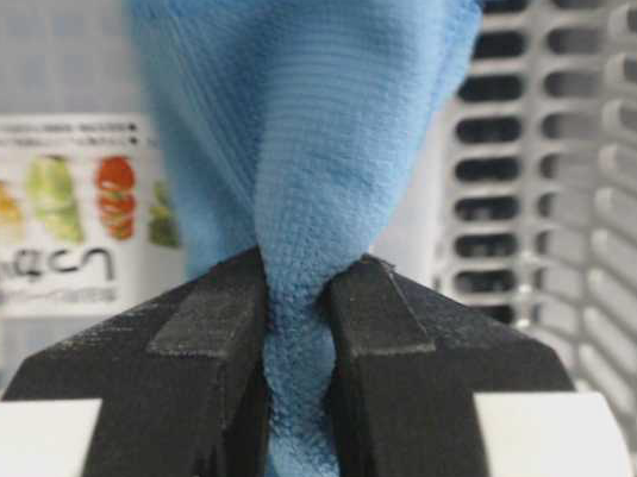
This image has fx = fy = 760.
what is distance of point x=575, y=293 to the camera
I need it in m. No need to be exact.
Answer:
Around 0.22 meters
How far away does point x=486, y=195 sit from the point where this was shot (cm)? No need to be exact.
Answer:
Around 21 centimeters
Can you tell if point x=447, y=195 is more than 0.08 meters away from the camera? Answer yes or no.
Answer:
Yes
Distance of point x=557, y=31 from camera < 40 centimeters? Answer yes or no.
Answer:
Yes
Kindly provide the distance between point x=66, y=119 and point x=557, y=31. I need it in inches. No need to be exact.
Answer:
Around 5 inches
